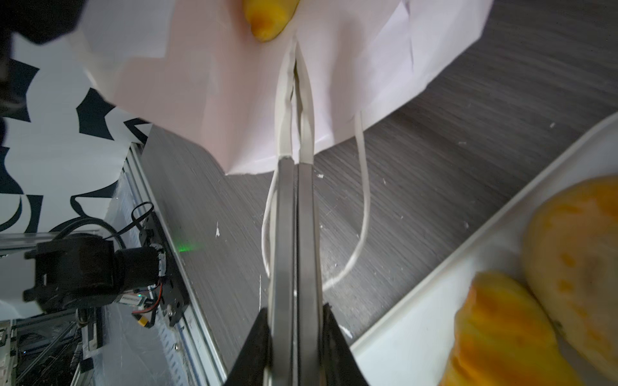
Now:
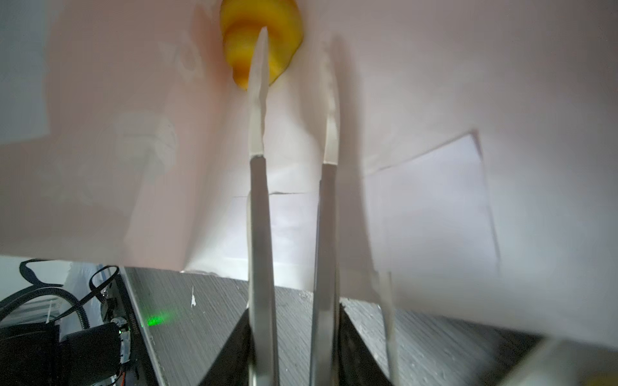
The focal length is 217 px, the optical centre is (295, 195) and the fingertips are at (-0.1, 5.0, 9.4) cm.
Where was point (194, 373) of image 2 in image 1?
[217, 285]
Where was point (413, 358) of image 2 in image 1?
[375, 269]
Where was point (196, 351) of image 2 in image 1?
[219, 269]
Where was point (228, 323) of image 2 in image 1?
[245, 248]
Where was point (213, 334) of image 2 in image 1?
[232, 256]
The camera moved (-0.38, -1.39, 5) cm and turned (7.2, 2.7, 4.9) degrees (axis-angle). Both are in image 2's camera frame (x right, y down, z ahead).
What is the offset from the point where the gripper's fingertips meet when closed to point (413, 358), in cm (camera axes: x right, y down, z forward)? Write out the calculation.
Match in image 1: (375, 269)
Lens distortion: small
With the camera's turn undone = (375, 269) rotated by (-7.2, -2.7, -4.9) degrees = (375, 292)
Parallax in y = 292 - 358 = -66 px
Pixels from centre = 292 - 195 = 97 px
Depth = (focal length * move down - pixels from centre * move ahead) / parallax = (217 * (-1.39) - 97 * 5) / (-66) = (-301.63 - 485) / (-66) = -786.63 / (-66) = 11.9 cm
Right of the camera: about 6.5 cm
Down from the camera: about 8.4 cm
Offset = (right, down, depth) - fingertips = (6.5, 8.4, 11.9) - (-0.1, 5.0, 9.4) = (6.6, 3.4, 2.5) cm
Between the fingers? no
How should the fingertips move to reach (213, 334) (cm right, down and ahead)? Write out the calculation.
Match in image 1: (232, 256)
Lens distortion: small, but non-square pixels can throw off triangulation
Estimated depth: about 21.8 cm
Right of the camera: about -8.2 cm
Down from the camera: about 13.1 cm
Offset = (right, down, depth) - fingertips = (-8.2, 13.1, 21.8) - (-0.1, 5.0, 9.4) = (-8.1, 8.1, 12.4) cm
Between the fingers? no
